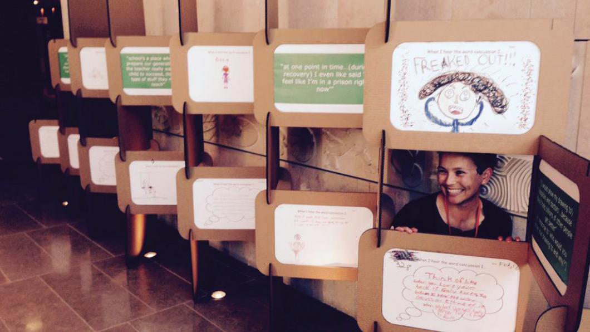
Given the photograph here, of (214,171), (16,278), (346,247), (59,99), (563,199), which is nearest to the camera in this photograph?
(563,199)

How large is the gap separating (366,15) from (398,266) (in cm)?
109

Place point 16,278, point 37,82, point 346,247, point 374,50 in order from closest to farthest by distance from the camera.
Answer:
1. point 374,50
2. point 346,247
3. point 16,278
4. point 37,82

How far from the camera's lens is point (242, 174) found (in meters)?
2.27

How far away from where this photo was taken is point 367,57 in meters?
1.39

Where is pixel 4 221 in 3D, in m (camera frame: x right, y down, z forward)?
(-2.23, 0.43, 3.82)

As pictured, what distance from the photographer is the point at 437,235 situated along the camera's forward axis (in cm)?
145

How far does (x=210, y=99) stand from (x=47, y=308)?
139cm

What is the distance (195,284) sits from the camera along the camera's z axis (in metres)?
2.53

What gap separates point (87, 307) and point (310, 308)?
44.4 inches

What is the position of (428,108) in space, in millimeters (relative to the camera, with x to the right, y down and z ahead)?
(366, -158, 1362)

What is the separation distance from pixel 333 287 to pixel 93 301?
1.24m

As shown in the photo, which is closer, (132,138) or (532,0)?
(532,0)

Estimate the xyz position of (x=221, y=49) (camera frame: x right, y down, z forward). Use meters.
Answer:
(-0.31, -0.49, 2.11)

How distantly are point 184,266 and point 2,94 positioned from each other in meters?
4.01

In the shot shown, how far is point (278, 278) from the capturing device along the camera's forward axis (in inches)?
88.8

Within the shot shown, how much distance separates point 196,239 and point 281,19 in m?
1.12

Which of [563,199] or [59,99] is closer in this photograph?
[563,199]

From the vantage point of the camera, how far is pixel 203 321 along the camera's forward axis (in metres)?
2.38

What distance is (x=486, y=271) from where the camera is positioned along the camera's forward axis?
1.42 metres

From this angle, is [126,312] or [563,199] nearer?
[563,199]

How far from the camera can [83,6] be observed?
3098mm

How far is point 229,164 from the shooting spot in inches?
117
